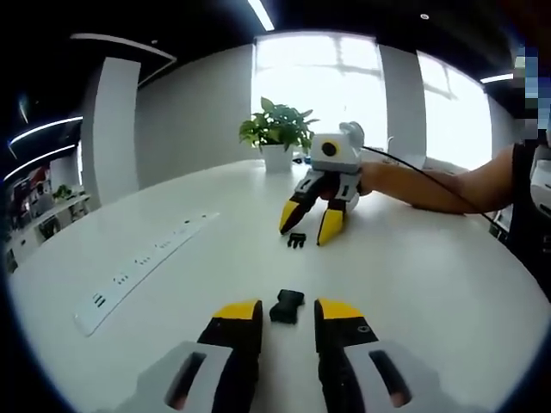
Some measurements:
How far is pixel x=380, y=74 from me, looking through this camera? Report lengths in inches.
Approximately 63.1 in.
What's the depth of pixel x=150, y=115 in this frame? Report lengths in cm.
Pixel x=150, y=115 sits about 196.3 cm away.
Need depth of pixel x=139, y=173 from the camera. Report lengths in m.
Estimated at 2.294 m.
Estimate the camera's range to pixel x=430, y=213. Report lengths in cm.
Estimated at 30.4 cm.
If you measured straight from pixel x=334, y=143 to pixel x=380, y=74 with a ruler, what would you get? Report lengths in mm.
About 2547 mm, straight-line.
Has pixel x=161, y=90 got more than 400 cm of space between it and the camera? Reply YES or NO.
NO.
